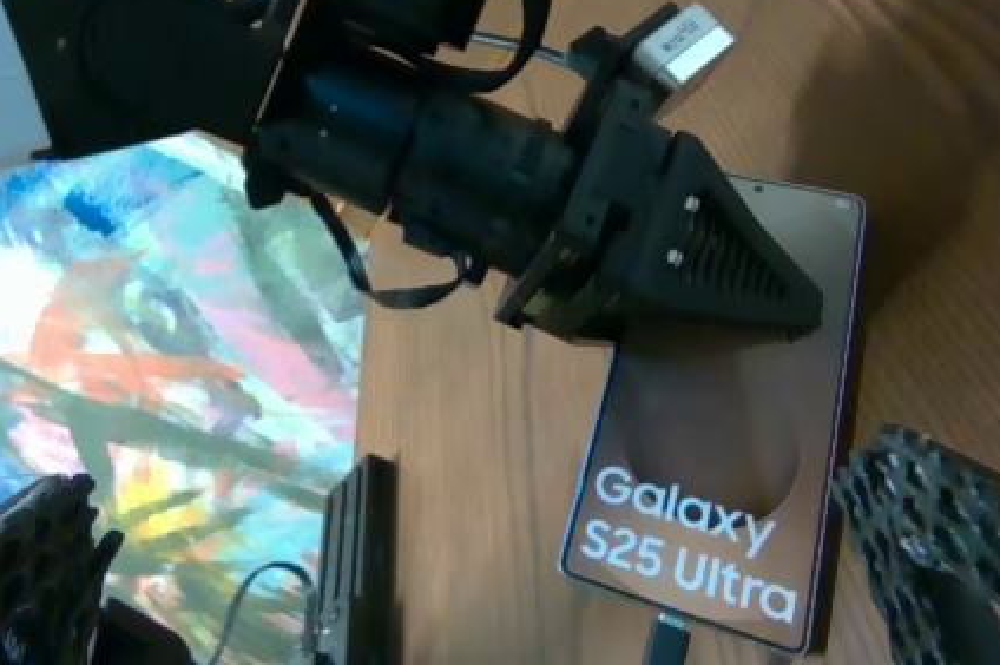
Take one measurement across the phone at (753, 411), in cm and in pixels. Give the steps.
Real size ≈ 7.7 cm
Opposite edges: (606, 385), (850, 429)
Size in pixels = sqrt((850 - 606)^2 + (429 - 385)^2) = 248 px
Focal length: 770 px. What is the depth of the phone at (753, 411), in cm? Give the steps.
Distance = focal length * real size / size in pixels = 770 * 7.7 / 248 = 23.9 cm
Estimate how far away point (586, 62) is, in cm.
29.1
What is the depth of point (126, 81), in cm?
23.2
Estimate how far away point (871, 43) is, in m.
0.319
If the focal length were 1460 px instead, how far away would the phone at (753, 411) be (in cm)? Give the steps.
Distance = focal length * real size / size in pixels = 1460 * 7.7 / 248 = 45.3 cm
